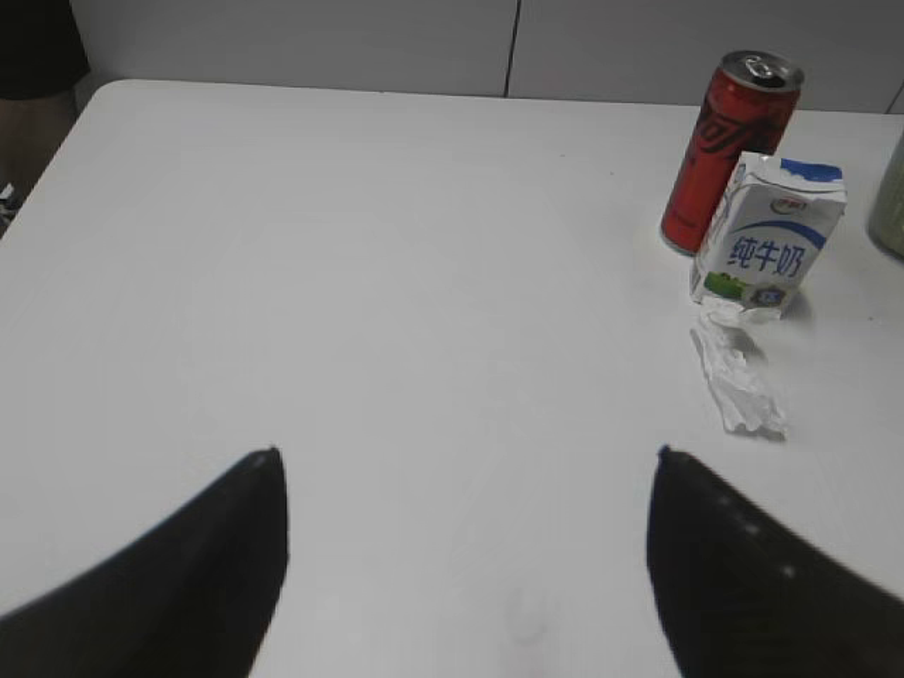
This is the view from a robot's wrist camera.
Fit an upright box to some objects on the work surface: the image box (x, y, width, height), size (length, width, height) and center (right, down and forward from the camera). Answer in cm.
- white crumpled tissue: [691, 297, 96, 139]; [9.9, 4.7, 2.6]; [18.3, 1.1, 44.8] cm

